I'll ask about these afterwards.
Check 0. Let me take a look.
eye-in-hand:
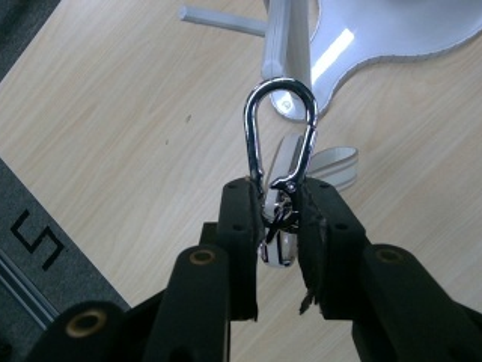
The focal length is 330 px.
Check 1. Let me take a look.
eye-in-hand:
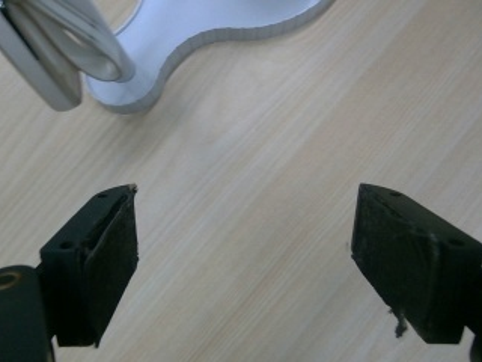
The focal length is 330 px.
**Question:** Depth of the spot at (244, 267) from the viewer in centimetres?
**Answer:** 22.5 centimetres

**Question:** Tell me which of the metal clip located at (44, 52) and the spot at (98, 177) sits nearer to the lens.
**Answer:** the metal clip located at (44, 52)

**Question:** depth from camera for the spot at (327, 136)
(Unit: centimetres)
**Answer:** 23.8 centimetres

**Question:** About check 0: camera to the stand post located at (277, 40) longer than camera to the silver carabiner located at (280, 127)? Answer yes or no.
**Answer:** no

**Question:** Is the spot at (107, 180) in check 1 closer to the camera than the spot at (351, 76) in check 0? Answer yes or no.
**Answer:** yes

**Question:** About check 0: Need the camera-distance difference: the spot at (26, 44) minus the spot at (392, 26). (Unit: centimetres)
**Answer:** 84.9 centimetres

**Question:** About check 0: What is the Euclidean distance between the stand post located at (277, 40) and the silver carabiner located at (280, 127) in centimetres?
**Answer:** 20.8 centimetres

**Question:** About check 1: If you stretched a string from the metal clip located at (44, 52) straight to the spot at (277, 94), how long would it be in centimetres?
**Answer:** 15.3 centimetres

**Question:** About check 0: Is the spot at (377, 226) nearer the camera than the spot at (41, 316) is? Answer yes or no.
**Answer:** yes

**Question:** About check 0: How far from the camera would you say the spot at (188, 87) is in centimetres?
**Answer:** 33.7 centimetres

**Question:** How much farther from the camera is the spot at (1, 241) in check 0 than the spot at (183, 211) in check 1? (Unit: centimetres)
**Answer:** 92.4 centimetres

